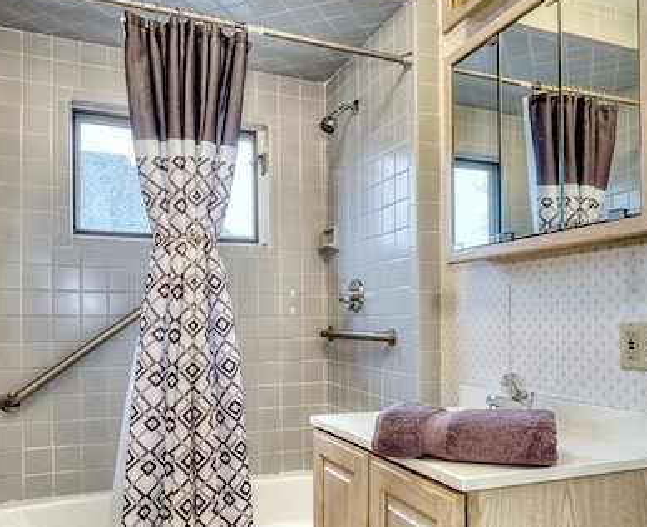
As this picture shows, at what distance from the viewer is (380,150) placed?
231 centimetres

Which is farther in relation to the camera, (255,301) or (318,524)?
(255,301)

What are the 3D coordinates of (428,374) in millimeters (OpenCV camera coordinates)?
(379, 407, 1980)

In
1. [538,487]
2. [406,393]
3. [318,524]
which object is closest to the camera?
[538,487]

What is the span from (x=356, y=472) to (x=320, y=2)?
1719 mm

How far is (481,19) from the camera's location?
73.9 inches

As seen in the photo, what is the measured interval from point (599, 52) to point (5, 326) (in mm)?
2269

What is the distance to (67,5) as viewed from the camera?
2.18 m

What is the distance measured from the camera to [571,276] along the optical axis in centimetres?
146

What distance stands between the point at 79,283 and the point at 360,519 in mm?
1620

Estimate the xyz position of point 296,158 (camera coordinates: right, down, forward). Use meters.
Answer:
(-0.13, -0.51, 2.77)

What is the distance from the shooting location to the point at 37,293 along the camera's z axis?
7.56ft

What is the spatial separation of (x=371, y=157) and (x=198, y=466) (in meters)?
1.41

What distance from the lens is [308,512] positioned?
250 centimetres

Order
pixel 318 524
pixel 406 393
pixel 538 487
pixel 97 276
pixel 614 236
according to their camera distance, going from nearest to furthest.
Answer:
1. pixel 538 487
2. pixel 614 236
3. pixel 318 524
4. pixel 406 393
5. pixel 97 276

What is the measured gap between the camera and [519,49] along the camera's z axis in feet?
5.30

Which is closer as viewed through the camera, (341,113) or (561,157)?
(561,157)

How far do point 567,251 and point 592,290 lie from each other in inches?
5.1

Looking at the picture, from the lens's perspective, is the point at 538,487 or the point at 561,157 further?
the point at 561,157

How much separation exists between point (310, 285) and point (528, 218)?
138 centimetres

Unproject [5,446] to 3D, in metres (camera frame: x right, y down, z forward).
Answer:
(-1.29, 0.74, 2.20)

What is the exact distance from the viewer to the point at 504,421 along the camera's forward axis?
111 centimetres

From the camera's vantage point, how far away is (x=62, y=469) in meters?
2.27
